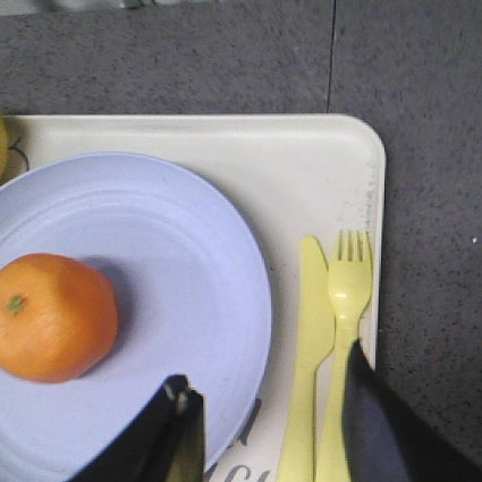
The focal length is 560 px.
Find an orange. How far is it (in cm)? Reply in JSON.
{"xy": [49, 312], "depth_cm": 27.6}
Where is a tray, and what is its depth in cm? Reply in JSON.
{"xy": [301, 176], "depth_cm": 35.1}
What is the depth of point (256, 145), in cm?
36.5
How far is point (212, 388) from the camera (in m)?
0.31
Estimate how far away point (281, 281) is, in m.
0.33
